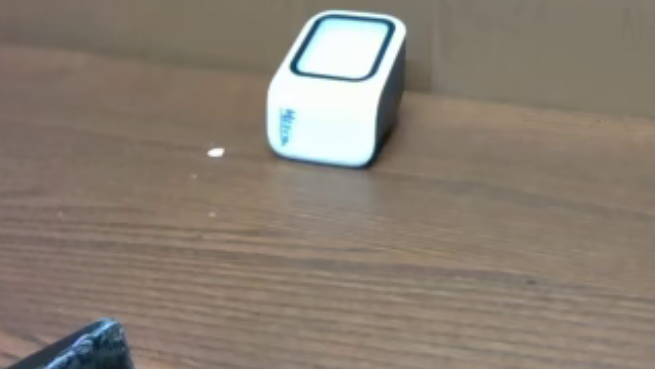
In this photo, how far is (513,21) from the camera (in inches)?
22.99

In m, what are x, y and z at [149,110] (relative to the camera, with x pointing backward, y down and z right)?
(-0.643, -0.069, -0.158)

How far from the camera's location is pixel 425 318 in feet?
1.24

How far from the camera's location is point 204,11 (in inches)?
28.13

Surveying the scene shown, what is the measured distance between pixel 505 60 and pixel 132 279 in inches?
14.60

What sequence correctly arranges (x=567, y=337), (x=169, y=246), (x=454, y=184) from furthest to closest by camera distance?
(x=454, y=184)
(x=169, y=246)
(x=567, y=337)

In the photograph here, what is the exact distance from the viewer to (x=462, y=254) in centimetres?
42.4

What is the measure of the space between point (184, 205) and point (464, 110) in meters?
0.26

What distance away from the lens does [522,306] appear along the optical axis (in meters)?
0.38

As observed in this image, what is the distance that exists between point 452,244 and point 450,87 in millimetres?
248

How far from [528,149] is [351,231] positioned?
18.0cm

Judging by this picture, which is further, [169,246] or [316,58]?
[316,58]

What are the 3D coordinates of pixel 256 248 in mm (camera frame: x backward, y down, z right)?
(-448, 40, -42)

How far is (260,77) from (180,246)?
0.29m

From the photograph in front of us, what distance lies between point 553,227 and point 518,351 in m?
0.12

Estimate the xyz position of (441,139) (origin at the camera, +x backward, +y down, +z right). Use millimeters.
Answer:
(-561, -38, 98)

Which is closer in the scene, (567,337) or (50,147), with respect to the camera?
(567,337)

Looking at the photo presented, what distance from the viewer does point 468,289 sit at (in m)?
0.40

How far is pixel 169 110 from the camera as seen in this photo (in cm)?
64.1

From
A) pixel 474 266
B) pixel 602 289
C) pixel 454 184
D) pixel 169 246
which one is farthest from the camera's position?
pixel 454 184

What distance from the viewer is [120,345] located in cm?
10.3

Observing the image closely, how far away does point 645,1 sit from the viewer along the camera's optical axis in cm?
52.6

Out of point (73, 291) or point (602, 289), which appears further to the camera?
point (73, 291)
